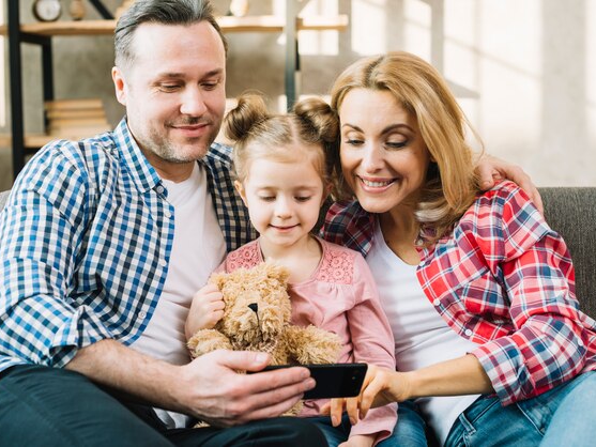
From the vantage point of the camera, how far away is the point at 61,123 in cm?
320

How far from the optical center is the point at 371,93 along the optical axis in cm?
152

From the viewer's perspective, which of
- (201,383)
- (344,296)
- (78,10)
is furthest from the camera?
(78,10)

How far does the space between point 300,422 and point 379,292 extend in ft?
1.58

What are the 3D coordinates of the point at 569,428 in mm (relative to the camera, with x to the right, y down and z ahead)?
(455, 343, 1237)

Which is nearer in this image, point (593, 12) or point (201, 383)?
point (201, 383)

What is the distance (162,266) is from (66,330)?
311mm

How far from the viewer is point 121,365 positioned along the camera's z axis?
1.29 m

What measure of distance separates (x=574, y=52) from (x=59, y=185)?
8.90ft

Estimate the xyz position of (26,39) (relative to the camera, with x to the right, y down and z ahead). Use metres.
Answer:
(-1.20, -0.81, 3.25)

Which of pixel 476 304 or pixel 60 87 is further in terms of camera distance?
pixel 60 87

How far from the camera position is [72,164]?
1.49 metres

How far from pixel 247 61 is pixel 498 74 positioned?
1.16 meters

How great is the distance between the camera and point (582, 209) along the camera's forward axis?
1.79 m

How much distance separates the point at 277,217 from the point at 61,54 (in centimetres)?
246

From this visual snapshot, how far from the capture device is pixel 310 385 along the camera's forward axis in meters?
1.19

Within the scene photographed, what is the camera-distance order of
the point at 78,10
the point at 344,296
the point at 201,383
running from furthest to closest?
the point at 78,10
the point at 344,296
the point at 201,383

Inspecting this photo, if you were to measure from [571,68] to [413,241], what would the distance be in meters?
2.16

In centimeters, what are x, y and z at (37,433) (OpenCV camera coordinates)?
(-40, 32, 112)

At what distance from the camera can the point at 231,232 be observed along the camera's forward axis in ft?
5.57

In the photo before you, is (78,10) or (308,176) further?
(78,10)

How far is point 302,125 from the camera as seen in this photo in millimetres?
1552

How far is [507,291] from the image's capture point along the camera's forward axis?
58.0 inches
